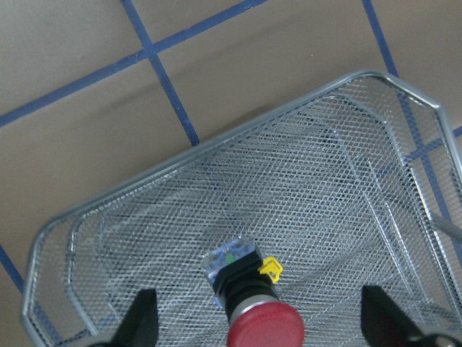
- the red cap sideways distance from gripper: Right 1.2 cm.
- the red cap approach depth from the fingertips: 4.1 cm.
